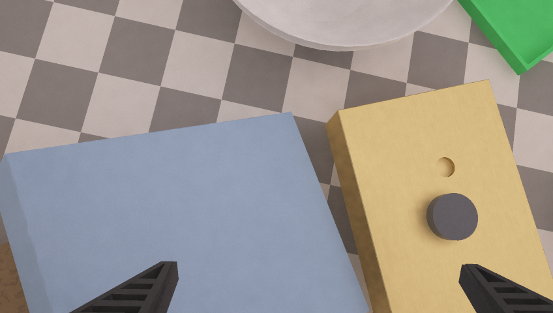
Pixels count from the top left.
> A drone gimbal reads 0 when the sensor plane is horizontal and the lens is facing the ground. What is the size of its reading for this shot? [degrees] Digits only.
11
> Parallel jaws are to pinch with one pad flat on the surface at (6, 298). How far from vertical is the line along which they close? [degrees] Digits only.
0
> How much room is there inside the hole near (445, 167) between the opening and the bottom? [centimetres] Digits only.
0.4
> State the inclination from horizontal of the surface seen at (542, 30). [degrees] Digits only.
0
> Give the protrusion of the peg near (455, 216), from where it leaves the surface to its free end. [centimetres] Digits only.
0.9
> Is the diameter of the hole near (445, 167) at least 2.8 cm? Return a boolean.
False
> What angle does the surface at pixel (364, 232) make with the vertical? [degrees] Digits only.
0
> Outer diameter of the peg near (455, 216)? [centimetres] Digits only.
2.9
